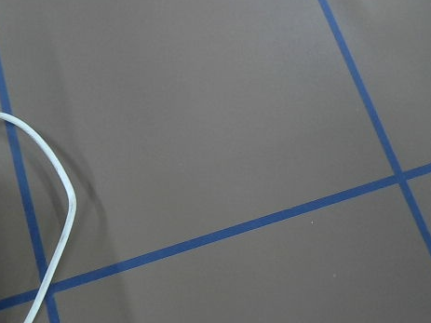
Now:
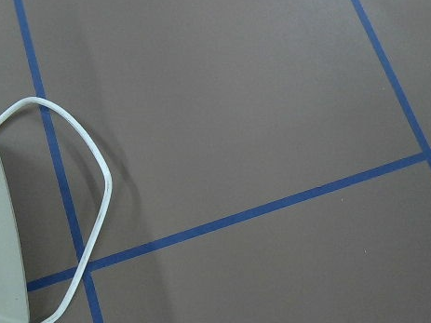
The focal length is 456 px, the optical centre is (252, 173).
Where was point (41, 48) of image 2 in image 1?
[8, 61]
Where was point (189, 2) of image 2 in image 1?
[162, 16]
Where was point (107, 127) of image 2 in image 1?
[74, 144]
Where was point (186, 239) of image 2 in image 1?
[152, 261]
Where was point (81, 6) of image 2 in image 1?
[51, 18]
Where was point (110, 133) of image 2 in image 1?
[77, 150]
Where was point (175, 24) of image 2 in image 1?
[147, 39]
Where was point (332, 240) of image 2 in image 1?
[301, 264]
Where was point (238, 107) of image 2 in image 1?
[209, 126]
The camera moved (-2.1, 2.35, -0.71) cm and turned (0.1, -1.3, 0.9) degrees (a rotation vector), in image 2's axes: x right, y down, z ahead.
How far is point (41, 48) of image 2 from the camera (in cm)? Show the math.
In image 1: (8, 61)
Lens distortion: small
Without the rotation = (8, 61) rotated by (-0.1, 1.3, -0.9) degrees = (20, 67)
Shift in x = 20 − 41 = -21 px
Pixels from centre = 20 − 252 = -232 px
Depth = (focal length × move right − pixels from centre × move ahead) / shift = (456 × (-2.1) − (-232) × (-0.71)) / (-21) = (-957.6 − 164.72) / (-21) = -1122.32 / (-21) = 53.4 cm
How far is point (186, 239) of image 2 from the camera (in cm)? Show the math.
In image 1: (152, 261)
Lens distortion: small
Without the rotation = (152, 261) rotated by (-0.1, 1.3, -0.9) degrees = (164, 263)
Shift in y = 263 − 239 = 24 px
Pixels from centre = 263 − 173 = 90 px
Depth = (focal length × move down − pixels from centre × move ahead) / shift = (456 × 2.35 − 90 × (-0.71)) / 24 = (1071.6 − (-63.9)) / 24 = 1135.5 / 24 = 47.3 cm
